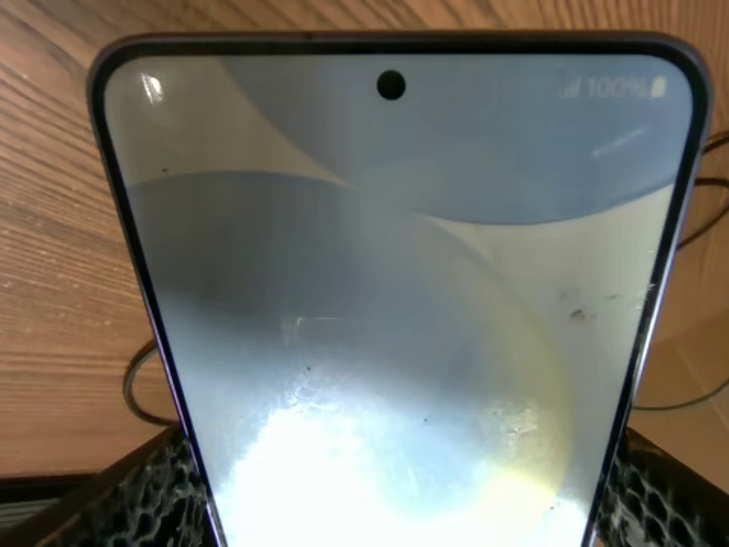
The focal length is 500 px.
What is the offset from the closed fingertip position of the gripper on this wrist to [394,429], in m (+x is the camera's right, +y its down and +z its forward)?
(-0.003, -0.008, -0.013)

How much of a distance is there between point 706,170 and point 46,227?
0.396 metres

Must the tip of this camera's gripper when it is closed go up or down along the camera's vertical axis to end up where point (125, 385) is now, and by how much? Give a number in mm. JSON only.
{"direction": "down", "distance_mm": 38}

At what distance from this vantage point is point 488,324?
0.070 m

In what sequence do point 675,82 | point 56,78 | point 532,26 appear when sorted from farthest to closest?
point 532,26
point 56,78
point 675,82

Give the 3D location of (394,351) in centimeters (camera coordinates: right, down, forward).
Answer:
(0.5, 1.2, 7.4)

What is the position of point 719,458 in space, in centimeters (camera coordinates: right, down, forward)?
(56.8, 29.6, 73.4)

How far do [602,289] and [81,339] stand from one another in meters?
0.285

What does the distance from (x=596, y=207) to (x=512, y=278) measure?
1.4cm

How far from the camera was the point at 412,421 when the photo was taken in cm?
8.1

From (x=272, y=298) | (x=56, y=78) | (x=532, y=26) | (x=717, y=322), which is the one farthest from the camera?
(x=717, y=322)

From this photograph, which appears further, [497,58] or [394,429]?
[394,429]

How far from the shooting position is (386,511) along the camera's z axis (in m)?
0.092

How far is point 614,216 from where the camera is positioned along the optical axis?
0.060 m

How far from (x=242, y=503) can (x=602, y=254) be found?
3.09 inches

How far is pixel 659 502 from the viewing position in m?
0.069

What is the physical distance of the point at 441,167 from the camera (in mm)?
60

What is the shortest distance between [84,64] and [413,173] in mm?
140

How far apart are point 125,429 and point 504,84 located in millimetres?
426

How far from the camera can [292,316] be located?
74 mm

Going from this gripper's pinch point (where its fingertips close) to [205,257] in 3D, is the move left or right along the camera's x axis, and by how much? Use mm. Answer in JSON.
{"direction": "left", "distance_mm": 30}

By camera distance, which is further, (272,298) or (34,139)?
(34,139)

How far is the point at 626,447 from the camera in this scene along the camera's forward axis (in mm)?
80

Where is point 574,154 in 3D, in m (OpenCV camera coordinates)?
(0.025, -0.014, 0.057)

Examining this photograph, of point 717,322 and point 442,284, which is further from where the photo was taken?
point 717,322

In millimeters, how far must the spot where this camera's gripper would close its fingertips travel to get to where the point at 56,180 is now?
165

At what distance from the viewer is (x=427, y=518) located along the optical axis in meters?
0.092
